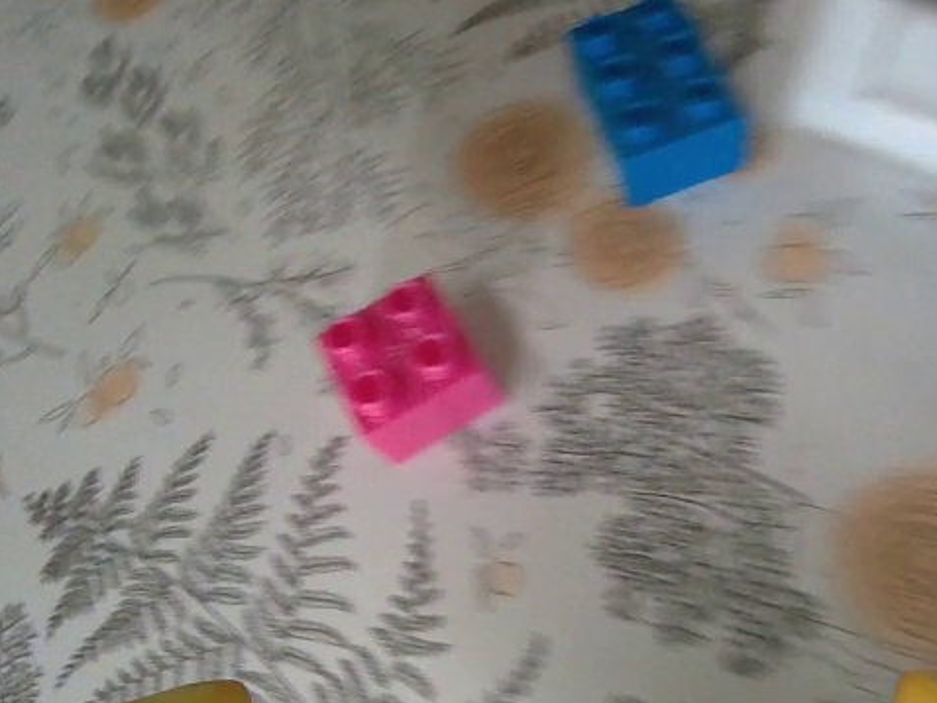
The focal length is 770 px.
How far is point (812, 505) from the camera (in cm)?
16.6
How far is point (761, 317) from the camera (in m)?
0.18
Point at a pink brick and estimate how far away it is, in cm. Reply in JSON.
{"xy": [409, 366], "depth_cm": 17.3}
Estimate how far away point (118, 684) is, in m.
0.18
